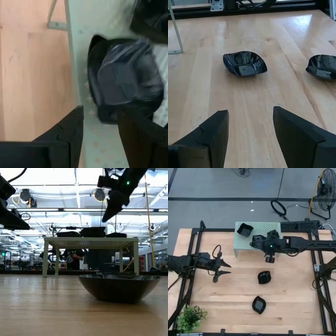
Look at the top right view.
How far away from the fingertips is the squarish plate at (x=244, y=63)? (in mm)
Approximately 245 millimeters.
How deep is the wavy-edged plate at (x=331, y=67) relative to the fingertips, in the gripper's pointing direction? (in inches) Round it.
Approximately 8 inches.
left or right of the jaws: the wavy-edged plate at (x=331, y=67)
Right.
